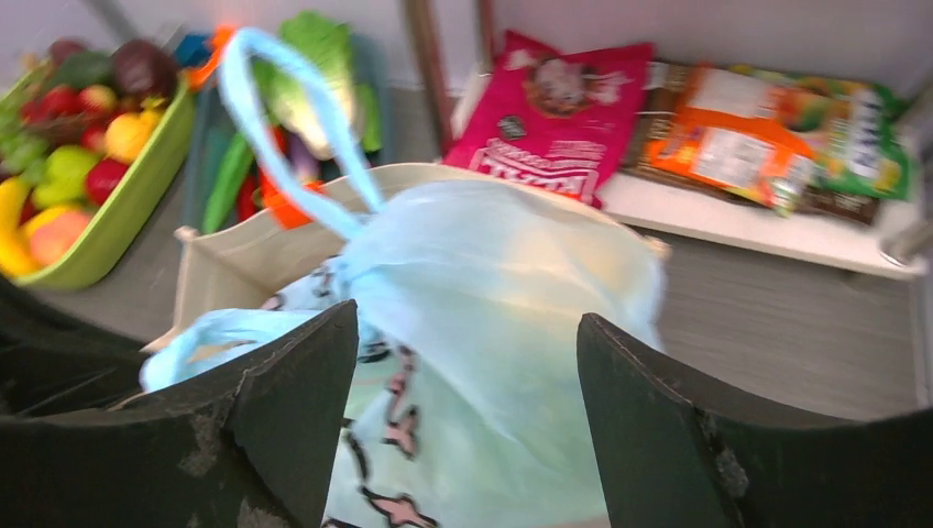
The plastic bag at [496, 276]: left or right of the hand?
right
Moving forward 3 cm along where it's aimed, does the hand stay short of the plastic bag at [496, 276]? Write 1 for yes and 0 for no.
1
